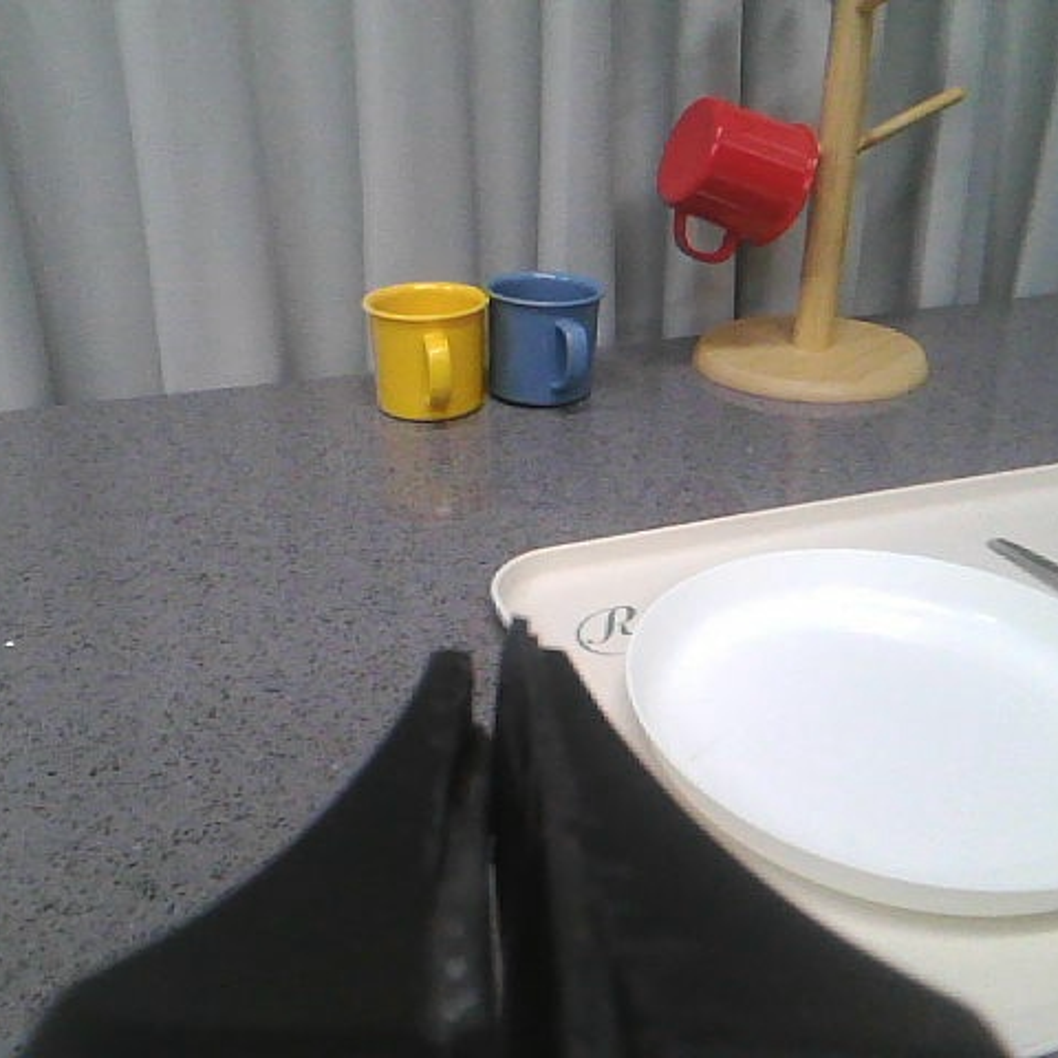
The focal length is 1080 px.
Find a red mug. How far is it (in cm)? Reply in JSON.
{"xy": [735, 166], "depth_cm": 62.0}
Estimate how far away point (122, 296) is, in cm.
67.5
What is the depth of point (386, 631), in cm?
43.9
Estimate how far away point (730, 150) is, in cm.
61.8
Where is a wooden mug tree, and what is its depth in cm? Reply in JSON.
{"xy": [823, 358], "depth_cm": 70.4}
